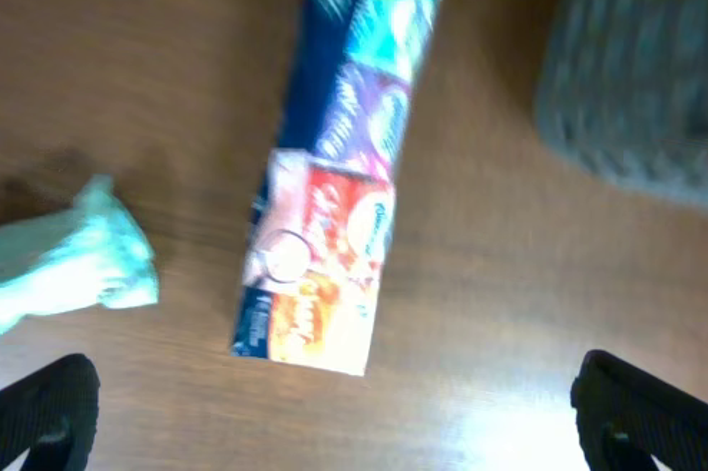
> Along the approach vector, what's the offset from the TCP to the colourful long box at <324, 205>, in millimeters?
149
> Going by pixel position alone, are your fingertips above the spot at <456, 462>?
yes
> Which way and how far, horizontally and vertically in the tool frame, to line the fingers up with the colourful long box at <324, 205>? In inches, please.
left: 0.5 and down: 1.2
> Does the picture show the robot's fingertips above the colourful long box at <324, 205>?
no
